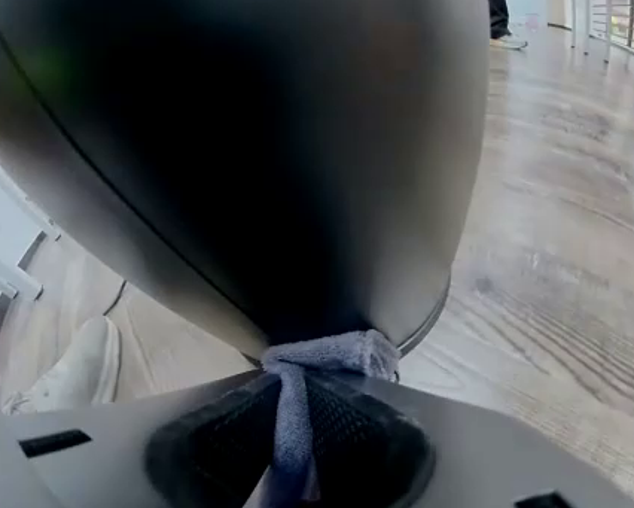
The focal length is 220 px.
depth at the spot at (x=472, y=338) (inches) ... 5.3
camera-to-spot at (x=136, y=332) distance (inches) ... 8.7
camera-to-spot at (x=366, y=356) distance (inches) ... 4.1
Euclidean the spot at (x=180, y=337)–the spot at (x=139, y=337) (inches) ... 3.0
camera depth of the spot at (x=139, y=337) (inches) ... 8.5
